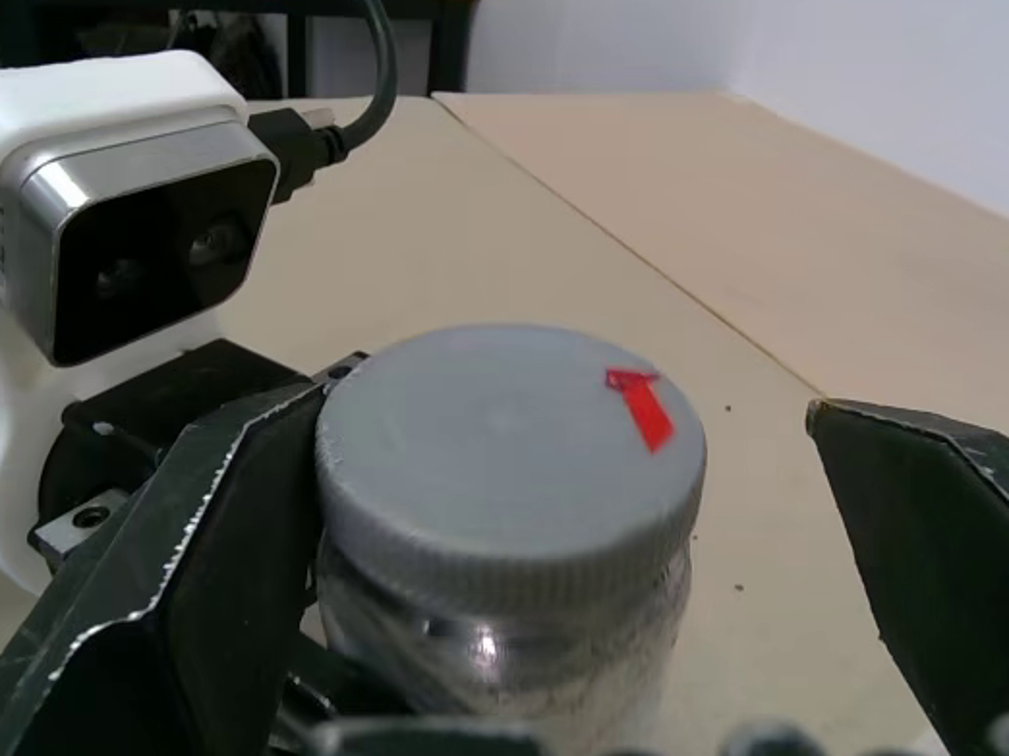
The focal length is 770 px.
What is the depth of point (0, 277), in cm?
12.1
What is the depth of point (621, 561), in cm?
8.1
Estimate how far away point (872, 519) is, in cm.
8.7
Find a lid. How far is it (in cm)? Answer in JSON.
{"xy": [511, 441], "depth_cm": 8.6}
